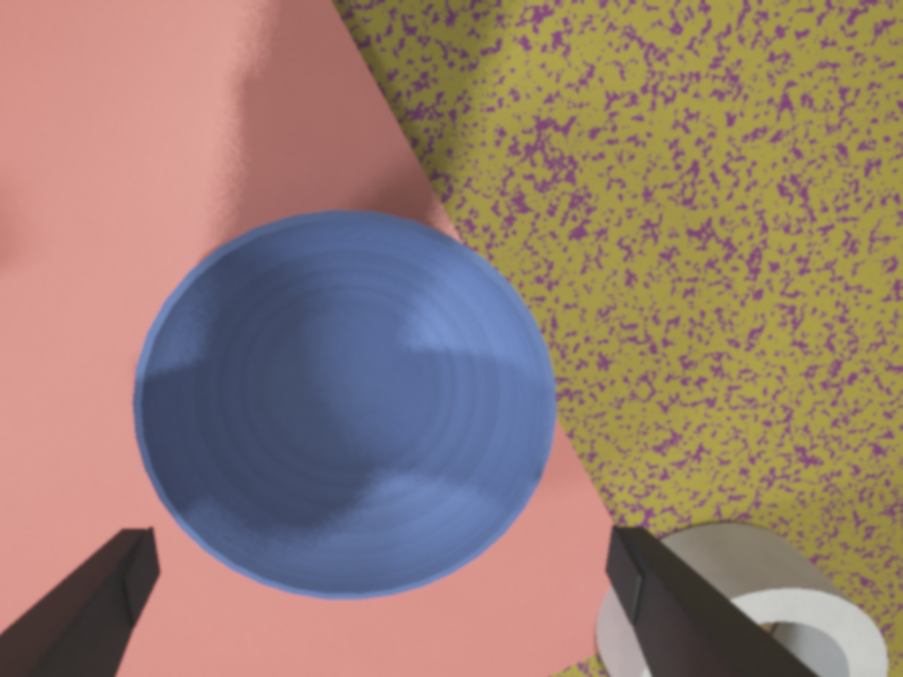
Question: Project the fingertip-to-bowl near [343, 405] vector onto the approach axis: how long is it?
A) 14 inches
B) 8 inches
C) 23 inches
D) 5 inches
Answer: D

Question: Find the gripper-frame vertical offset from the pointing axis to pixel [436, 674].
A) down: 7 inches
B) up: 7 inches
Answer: A

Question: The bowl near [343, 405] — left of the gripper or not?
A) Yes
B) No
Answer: A

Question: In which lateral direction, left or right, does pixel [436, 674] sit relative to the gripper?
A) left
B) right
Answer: B

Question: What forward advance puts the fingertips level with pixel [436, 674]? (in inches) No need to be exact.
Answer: 5 inches

